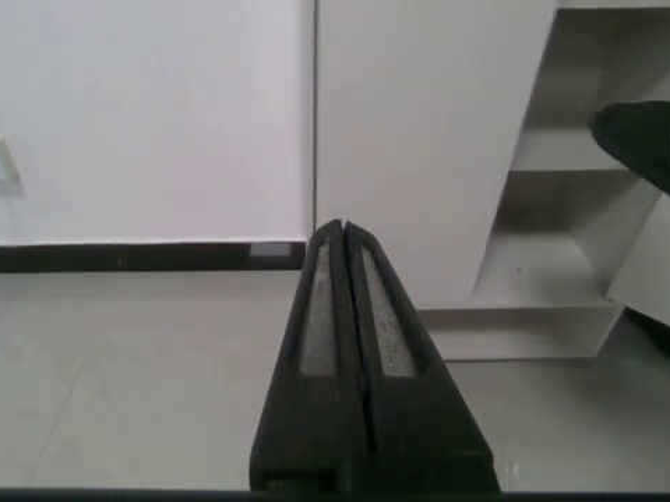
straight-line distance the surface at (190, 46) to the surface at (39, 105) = 211 millimeters
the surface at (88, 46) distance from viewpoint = 523 millimeters
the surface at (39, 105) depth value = 552 millimeters
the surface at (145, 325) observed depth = 626 millimeters
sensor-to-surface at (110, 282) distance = 680 millimeters
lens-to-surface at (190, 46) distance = 533 millimeters
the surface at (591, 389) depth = 609 millimeters
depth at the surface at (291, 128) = 595 millimeters
